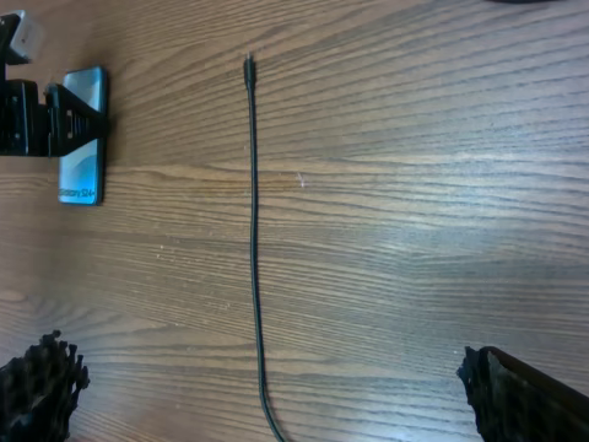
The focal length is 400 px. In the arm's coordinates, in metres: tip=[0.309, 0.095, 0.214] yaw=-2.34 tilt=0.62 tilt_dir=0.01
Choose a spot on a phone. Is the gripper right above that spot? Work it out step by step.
Phone: pixel (80, 163)
Going straight down, the gripper lands at: (416, 266)
Gap right in the picture ≈ -0.366 m
Gap up in the picture ≈ 0.094 m
Picture right, in the arm's axes = (cos(yaw), sin(yaw)) = (cos(-2.34), sin(-2.34)) = (-0.696, -0.718)
Picture up, in the arm's axes = (-sin(yaw), cos(yaw)) = (0.718, -0.696)
Move = gap right × picture right + gap up × picture up = -0.366 × (-0.696, -0.718) + 0.094 × (0.718, -0.696) = (0.322, 0.197) m
Target = tip + move = (0.309, 0.095) + (0.322, 0.197) = (0.631, 0.292) m
Length of the move = √(0.322² + 0.197²) = 0.377 m
Lined up (within 0.02 m)? 0.377 ≥ 0.02, so no
